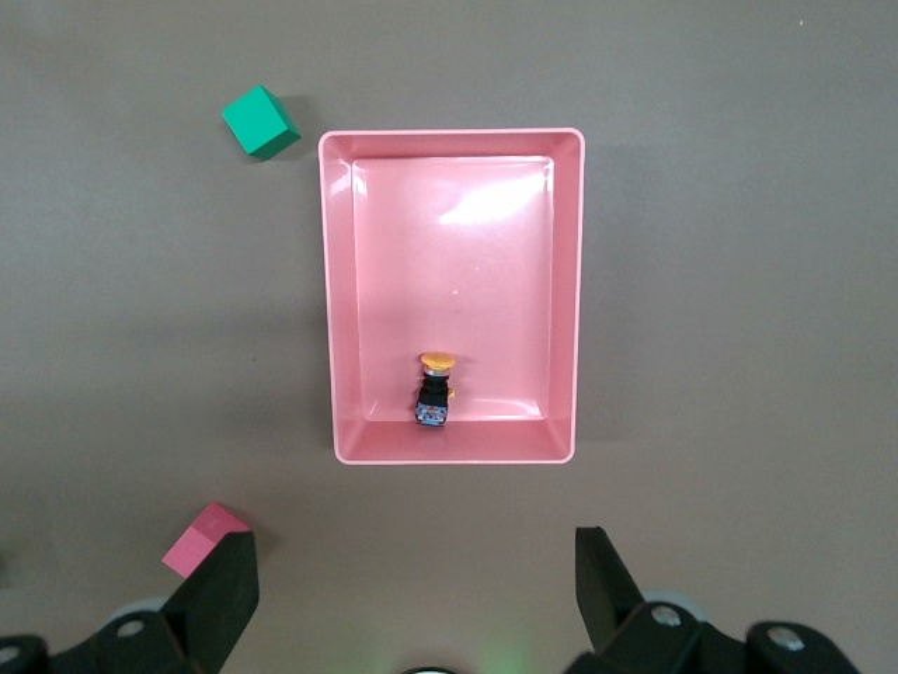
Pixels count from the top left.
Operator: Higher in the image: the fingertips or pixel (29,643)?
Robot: The fingertips
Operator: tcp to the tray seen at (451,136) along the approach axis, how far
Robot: Approx. 36.2 cm
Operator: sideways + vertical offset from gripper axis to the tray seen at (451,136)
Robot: Right 1.3 cm / up 20.6 cm
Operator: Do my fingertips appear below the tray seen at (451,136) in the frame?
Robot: Yes
